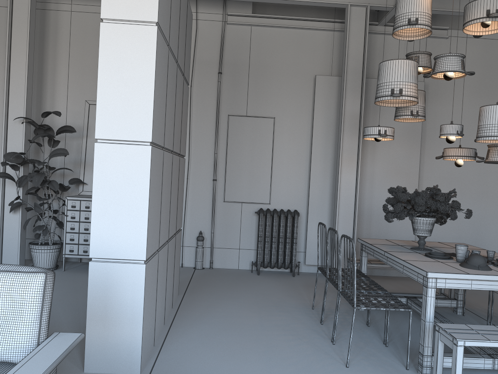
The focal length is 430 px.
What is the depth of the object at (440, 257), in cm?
383.5
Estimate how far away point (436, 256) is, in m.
3.829
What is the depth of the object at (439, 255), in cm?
384.1
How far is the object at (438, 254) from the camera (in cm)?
386.5
